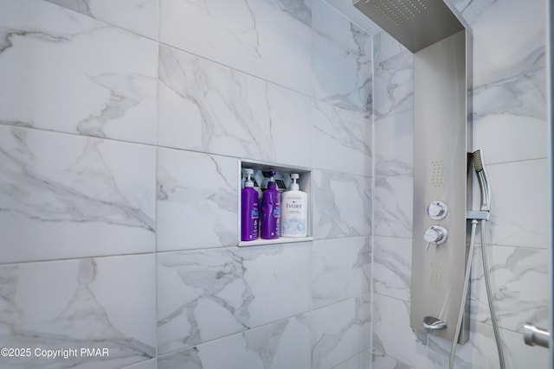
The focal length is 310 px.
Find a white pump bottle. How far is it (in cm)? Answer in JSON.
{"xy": [294, 211], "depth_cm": 115.8}
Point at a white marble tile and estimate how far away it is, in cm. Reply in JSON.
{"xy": [228, 290], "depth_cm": 98.1}
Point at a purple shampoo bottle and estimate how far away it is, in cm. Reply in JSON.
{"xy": [249, 209], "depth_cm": 105.2}
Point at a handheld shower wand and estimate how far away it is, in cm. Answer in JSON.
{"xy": [482, 181], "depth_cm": 104.8}
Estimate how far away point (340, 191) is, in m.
1.31
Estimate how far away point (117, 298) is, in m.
0.81
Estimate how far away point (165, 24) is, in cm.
89.0
